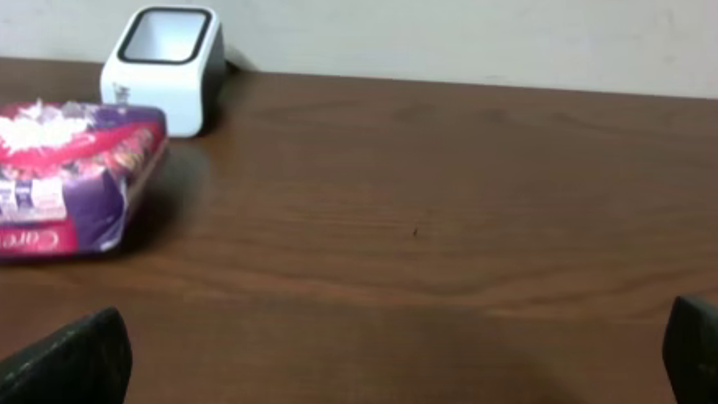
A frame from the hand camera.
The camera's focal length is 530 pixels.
In the left-right direction, how far is the packet @ <25, 185> from the fingers? Give it in m. Answer: left 0.199
tcp to the scanner @ <164, 66> along the approach axis, how far
Give it in m. Just the number. Answer: 0.369
Could you tell me how far to the left or right the scanner @ <164, 66> is from the fingers? Give it in m. Answer: left 0.193
How far away along the pointing direction is the packet @ <25, 185> from the gripper fingertips? Give it in m. Just the number. Answer: 0.181
